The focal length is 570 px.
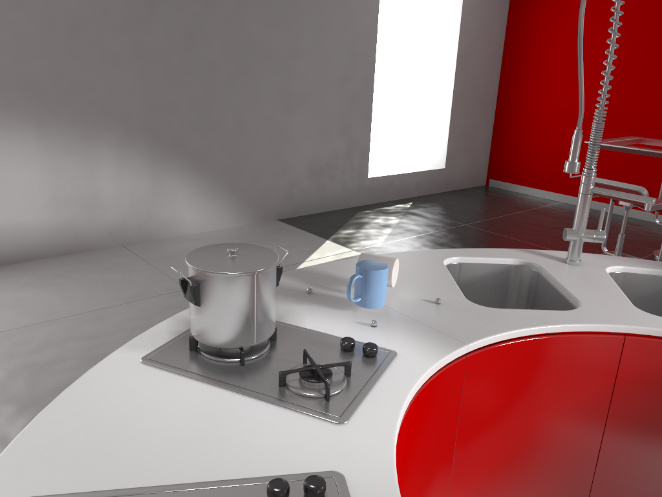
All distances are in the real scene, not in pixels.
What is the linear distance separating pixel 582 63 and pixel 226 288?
3.82ft

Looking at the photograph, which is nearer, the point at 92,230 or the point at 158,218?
the point at 92,230

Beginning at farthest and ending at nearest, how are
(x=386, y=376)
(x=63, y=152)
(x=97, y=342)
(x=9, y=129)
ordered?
(x=63, y=152)
(x=9, y=129)
(x=97, y=342)
(x=386, y=376)

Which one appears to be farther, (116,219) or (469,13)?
(469,13)

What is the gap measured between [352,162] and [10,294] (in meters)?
3.46

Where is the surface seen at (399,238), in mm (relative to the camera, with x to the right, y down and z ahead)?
(609, -89, 5115)

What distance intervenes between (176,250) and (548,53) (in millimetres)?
4901

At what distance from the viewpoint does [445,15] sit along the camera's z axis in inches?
260

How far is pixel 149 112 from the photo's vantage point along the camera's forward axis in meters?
4.44

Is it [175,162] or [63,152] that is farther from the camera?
[175,162]

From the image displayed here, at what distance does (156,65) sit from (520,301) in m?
3.52

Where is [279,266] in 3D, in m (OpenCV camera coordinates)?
(-0.11, 0.04, 1.23)

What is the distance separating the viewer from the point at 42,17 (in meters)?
3.81

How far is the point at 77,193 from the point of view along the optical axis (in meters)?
4.25

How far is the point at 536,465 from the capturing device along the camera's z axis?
154 cm

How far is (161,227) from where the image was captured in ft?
15.6

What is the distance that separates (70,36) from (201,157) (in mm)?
1323

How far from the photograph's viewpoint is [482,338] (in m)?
1.33

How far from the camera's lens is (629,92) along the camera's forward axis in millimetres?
6077

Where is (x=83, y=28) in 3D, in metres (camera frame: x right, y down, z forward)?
(-1.72, -1.52, 3.98)

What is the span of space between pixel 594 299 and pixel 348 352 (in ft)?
2.57

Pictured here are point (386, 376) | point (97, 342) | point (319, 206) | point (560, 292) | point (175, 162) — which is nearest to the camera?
point (386, 376)

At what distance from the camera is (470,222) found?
574cm
